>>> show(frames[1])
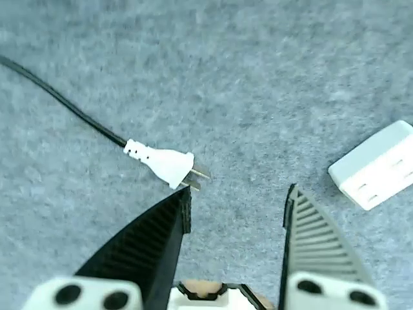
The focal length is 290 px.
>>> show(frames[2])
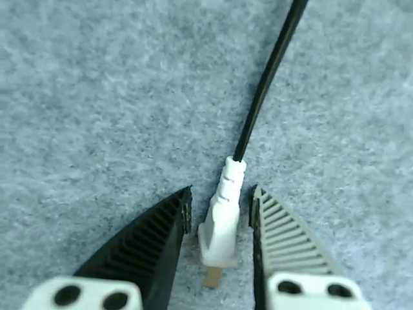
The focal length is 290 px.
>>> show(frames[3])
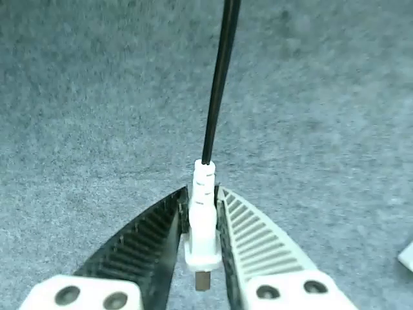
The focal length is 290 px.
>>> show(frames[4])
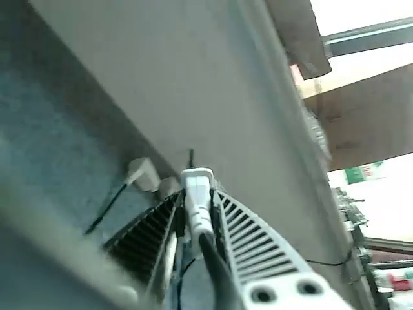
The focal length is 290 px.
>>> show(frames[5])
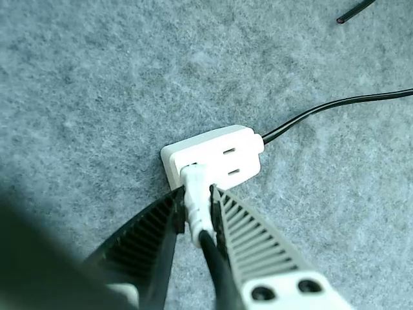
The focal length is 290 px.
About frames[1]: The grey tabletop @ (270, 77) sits 15.0cm from the camera.
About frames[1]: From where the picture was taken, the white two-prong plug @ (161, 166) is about 17.8cm away.
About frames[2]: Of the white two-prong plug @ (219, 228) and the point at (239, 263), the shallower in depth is the white two-prong plug @ (219, 228).
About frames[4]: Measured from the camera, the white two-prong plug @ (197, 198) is 12.3cm away.
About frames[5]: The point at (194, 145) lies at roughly 14.6cm from the camera.
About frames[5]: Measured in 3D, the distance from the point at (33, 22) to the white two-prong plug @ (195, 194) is 9.7cm.
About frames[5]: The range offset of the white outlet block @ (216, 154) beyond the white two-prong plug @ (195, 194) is 2.6cm.
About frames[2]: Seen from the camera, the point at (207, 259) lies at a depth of 11.8cm.
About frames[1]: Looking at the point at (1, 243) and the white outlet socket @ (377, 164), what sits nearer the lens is the white outlet socket @ (377, 164).
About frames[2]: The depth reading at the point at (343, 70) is 9.6cm.
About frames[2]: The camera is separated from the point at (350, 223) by 13.1cm.
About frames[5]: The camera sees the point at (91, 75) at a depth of 13.3cm.
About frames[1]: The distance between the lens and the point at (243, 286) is 25.5cm.
